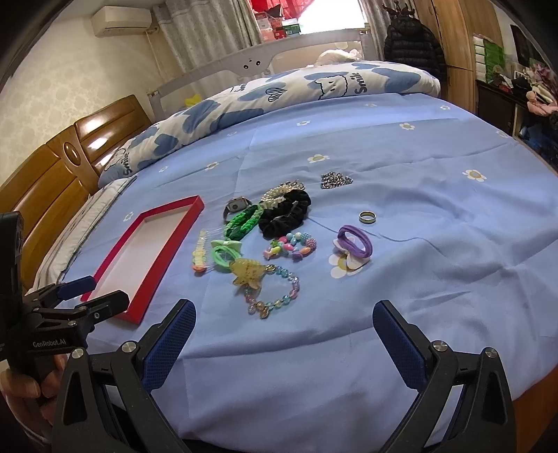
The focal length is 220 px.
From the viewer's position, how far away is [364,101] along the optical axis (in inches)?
28.93

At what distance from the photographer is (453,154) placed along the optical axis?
1.094 feet

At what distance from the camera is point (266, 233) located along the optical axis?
0.984 ft

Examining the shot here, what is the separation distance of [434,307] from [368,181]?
23.7 centimetres

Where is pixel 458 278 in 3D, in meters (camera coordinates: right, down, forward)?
(0.180, 0.041, 0.164)

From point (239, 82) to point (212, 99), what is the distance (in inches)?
25.77

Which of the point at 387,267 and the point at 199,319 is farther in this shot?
the point at 199,319

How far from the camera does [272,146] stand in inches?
22.32

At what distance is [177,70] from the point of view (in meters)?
1.606

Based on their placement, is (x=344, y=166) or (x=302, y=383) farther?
(x=344, y=166)

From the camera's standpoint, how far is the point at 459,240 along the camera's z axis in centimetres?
18.2

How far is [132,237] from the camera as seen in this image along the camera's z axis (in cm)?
43.7

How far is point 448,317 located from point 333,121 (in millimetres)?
659

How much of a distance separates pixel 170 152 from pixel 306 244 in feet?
3.329

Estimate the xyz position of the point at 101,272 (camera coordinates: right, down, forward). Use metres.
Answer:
(-0.397, 0.072, 0.338)

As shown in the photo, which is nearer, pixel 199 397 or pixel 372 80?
pixel 199 397

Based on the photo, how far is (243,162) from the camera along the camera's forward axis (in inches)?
21.00

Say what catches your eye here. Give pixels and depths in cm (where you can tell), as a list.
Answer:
- purple hair tie [354,244]
- ring [367,216]
- black scrunchie [286,214]: 31.5 cm
- red-rimmed empty box [174,240]: 33.5 cm
- wooden headboard [52,167]
